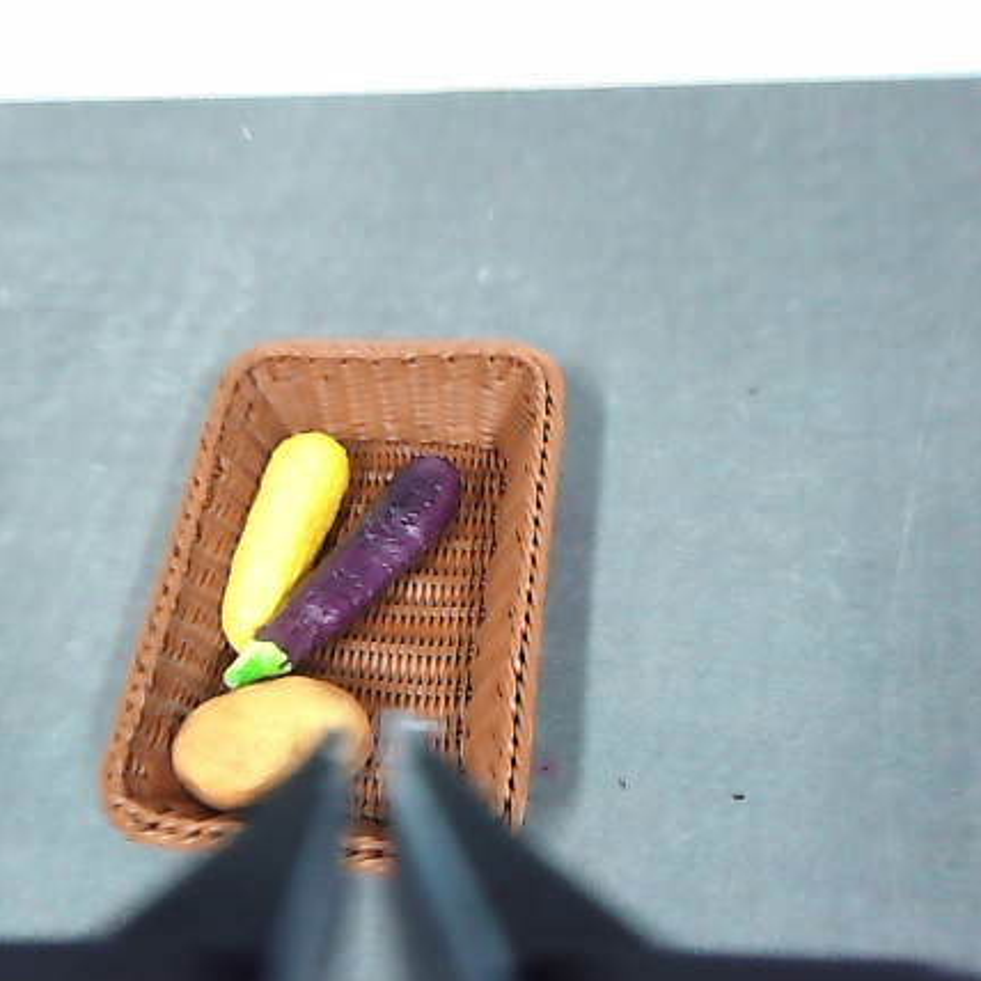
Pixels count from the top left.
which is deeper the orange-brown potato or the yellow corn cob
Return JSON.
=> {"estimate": "yellow corn cob"}
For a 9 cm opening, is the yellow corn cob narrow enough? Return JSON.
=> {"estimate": true}
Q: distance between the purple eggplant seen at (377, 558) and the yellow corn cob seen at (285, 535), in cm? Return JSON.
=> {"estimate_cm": 5.0}
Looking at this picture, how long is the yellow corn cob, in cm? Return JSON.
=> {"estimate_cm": 12.9}
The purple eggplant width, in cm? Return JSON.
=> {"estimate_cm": 3.2}
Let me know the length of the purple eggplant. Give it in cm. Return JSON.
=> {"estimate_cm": 14.9}
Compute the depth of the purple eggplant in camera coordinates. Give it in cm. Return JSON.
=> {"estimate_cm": 52.1}
